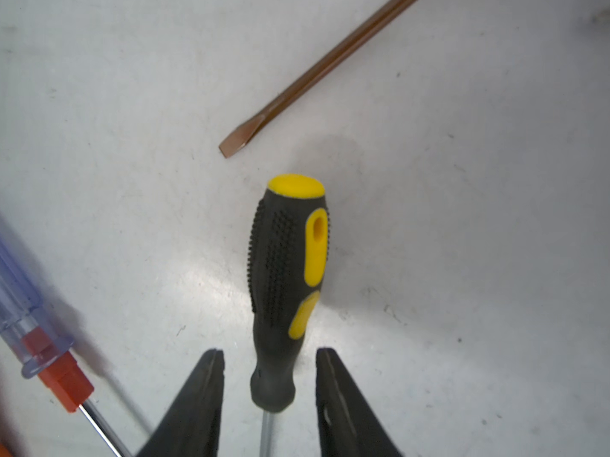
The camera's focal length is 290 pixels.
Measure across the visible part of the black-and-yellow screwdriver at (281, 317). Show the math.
Physical size ≈ 8.4 cm
Edges: (273, 413), (295, 175)
Size in the image = √((295 − 273)² + (413 − 175)²) = 239 px
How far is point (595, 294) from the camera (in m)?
0.096
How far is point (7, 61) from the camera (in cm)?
11.7
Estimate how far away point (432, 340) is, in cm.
10.9
